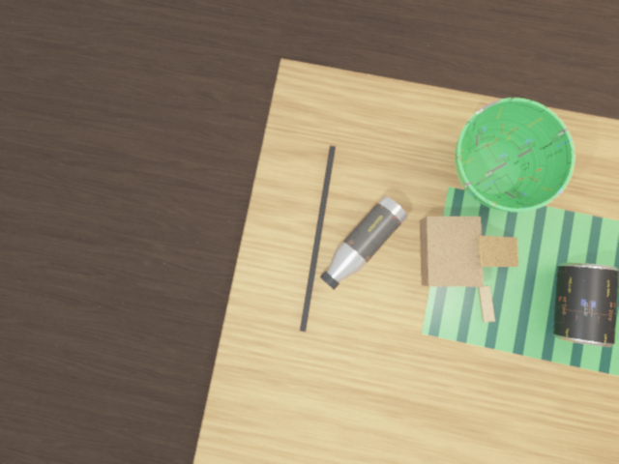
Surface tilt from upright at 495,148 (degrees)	90
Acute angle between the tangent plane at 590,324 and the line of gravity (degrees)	70
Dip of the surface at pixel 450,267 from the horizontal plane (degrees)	0
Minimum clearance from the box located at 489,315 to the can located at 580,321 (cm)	8.0
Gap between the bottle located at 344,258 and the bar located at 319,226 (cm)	1.4
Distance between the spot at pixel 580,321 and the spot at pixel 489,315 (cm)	11.6
